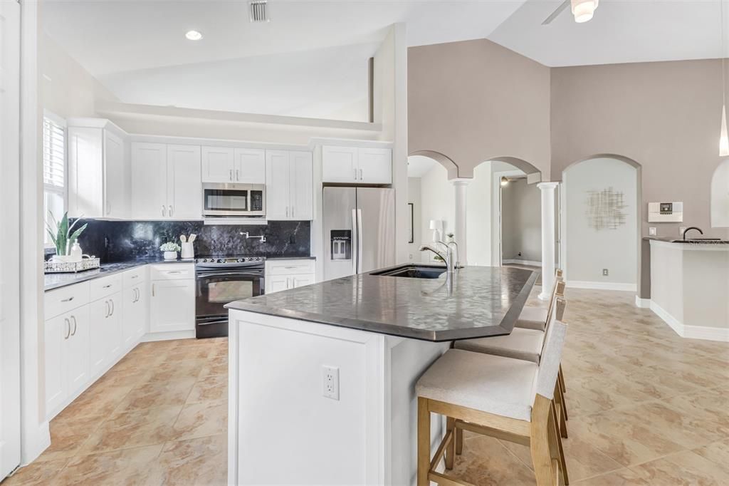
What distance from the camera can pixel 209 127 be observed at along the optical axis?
4.58 meters

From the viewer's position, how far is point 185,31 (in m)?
3.51

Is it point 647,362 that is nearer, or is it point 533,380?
point 533,380

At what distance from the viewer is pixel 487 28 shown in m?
4.95

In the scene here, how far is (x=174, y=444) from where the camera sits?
2041 millimetres

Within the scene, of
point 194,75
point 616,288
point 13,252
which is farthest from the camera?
point 616,288

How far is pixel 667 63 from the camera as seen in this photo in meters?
5.50

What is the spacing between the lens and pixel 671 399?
2596 mm

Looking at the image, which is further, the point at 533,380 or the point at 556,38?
the point at 556,38

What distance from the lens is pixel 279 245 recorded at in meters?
4.89

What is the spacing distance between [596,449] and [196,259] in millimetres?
4171

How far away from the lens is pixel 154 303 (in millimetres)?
3916

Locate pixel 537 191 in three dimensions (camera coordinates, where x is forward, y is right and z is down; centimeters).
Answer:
(1002, 479, -143)

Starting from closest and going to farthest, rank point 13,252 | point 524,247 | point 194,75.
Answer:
point 13,252 < point 194,75 < point 524,247

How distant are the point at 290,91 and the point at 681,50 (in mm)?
5659

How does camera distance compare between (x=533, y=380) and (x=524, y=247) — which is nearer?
(x=533, y=380)

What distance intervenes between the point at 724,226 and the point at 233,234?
726cm

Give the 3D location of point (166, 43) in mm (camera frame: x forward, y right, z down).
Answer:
(3660, -2000, -2014)

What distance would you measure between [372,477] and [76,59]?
459cm

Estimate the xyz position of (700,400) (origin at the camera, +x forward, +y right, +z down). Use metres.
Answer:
(2.59, 2.41, 1.13)

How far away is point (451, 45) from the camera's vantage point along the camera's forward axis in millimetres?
5234

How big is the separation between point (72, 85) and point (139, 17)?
1071 mm

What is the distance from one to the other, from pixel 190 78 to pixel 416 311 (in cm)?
450
